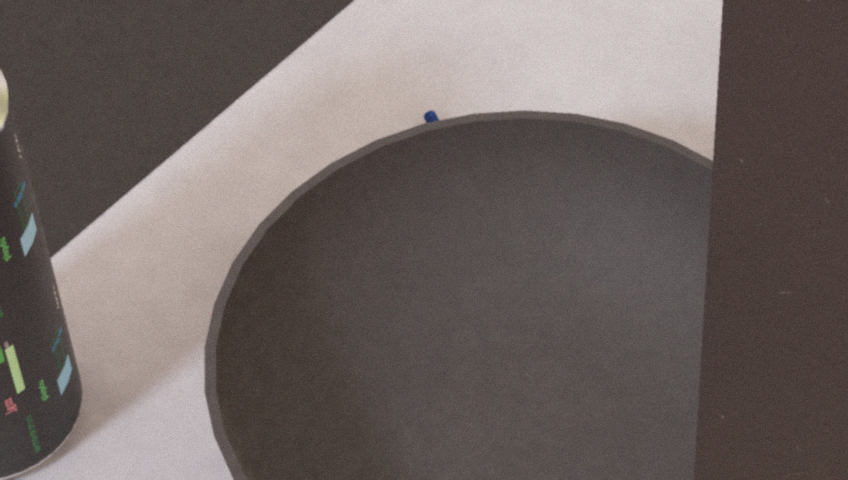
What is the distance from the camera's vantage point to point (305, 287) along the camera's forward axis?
751 millimetres

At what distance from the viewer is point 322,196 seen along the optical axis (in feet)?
2.458

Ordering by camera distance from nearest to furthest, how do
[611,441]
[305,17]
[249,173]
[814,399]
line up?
[814,399], [611,441], [249,173], [305,17]

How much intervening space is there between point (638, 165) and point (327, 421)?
4.48 inches

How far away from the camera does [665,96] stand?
822 millimetres

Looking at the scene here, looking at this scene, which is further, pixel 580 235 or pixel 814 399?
pixel 580 235

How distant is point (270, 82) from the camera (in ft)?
2.734

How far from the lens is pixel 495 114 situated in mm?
759

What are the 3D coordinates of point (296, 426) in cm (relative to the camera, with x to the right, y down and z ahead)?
(-3.5, 5.1, 73.3)

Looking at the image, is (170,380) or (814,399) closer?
(814,399)

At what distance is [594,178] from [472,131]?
0.038m

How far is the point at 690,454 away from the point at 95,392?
0.170m

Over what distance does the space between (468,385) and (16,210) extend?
0.148 metres

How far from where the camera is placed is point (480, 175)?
0.767 m

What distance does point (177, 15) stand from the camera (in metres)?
1.860

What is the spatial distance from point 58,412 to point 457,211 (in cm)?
12.7

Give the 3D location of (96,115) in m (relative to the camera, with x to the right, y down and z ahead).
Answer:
(-0.221, -0.084, 1.806)

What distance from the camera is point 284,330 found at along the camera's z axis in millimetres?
744

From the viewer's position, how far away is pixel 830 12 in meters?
0.403

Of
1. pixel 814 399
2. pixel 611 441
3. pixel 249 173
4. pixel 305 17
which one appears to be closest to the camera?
pixel 814 399

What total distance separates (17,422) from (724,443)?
0.928ft

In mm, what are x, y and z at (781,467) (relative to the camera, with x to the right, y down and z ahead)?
(67, 42, 499)
